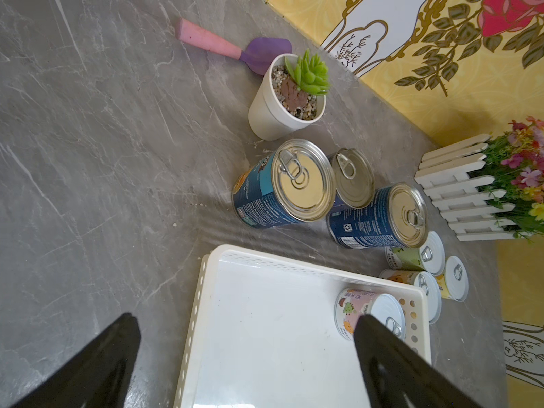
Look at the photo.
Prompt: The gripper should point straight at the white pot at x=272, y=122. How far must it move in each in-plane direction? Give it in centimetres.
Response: Right 4.0cm and up 3.3cm.

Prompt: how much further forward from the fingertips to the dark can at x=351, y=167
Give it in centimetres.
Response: 20.9cm.

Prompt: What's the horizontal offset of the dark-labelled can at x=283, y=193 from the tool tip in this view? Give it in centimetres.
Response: Right 4.2cm.

